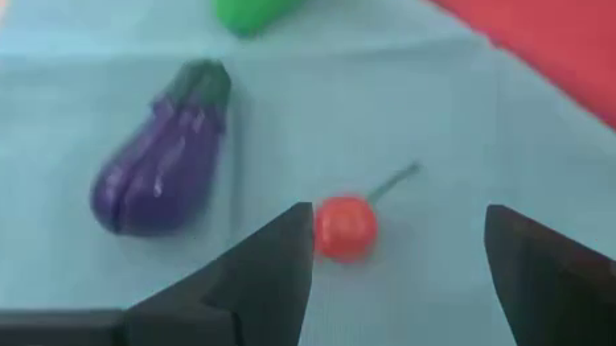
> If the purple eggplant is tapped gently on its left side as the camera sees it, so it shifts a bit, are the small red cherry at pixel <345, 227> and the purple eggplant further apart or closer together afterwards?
Closer together
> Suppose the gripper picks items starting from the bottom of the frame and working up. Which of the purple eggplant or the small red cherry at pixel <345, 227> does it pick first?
The small red cherry
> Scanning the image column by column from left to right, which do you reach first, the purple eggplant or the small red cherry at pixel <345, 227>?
The purple eggplant
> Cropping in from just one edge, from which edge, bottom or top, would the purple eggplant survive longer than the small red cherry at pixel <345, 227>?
Bottom
